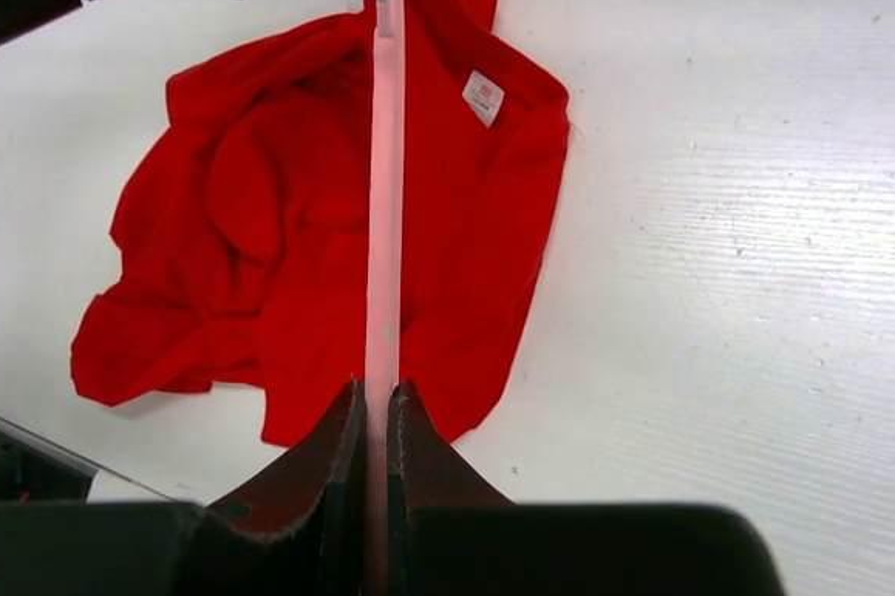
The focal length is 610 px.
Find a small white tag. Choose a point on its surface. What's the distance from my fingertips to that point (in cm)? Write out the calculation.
Where the fingertips would meet: at (381, 392), depth: about 14.9 cm
Small white tag: at (484, 96), depth: about 38.7 cm
Ahead = object depth - fingertip depth = 38.7 - 14.9 = 23.8 cm
Right of the fingertips: about 5.7 cm
Down from the fingertips: about -15.7 cm
Distance = sqrt(ahead^2 + right^2 + down^2) = sqrt(23.8^2 + 5.7^2 + (-15.7)^2) = 29.1 cm
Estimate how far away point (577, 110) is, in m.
0.372
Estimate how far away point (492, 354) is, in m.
0.362
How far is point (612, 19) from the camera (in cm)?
37.1
